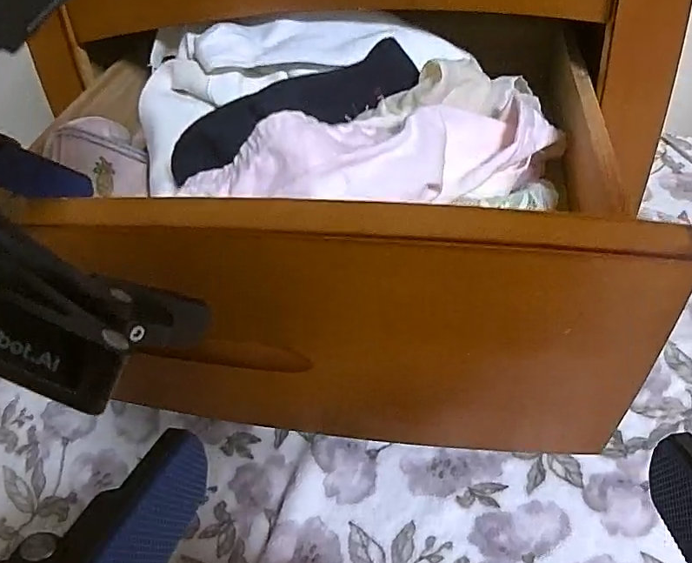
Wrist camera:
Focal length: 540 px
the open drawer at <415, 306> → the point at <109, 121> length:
0.30m
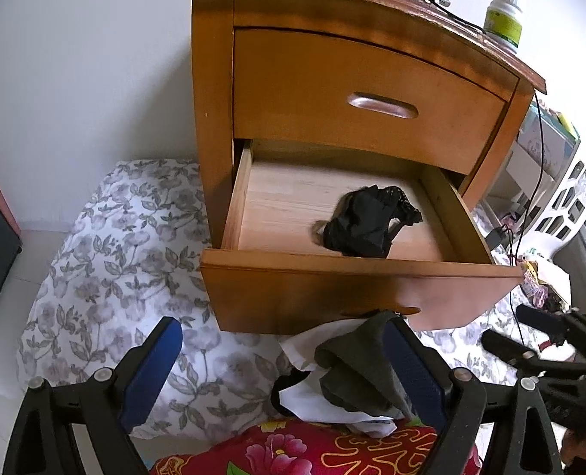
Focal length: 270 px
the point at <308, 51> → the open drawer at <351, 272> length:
0.24m
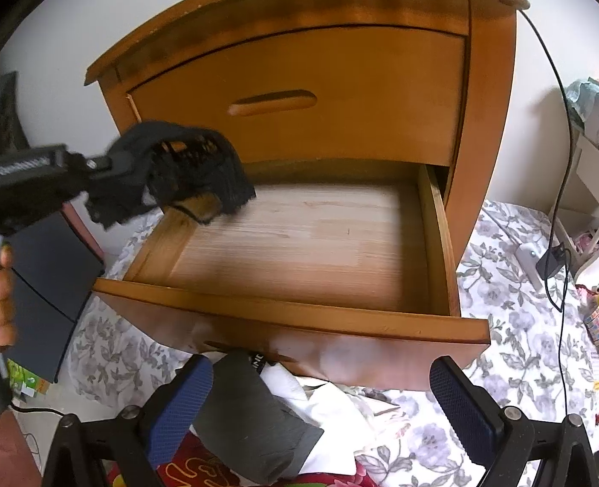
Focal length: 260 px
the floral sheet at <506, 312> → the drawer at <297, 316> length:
0.45m
